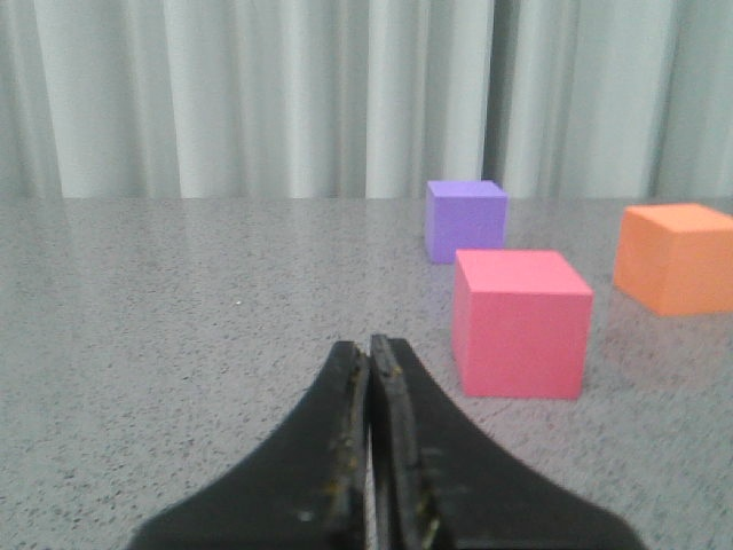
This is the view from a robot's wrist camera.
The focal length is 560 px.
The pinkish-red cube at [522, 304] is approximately 0.073 m in width.
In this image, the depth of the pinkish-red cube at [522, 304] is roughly 0.281 m.
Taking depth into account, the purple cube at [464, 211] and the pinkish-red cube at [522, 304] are 0.200 m apart.
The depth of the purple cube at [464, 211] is 0.472 m.
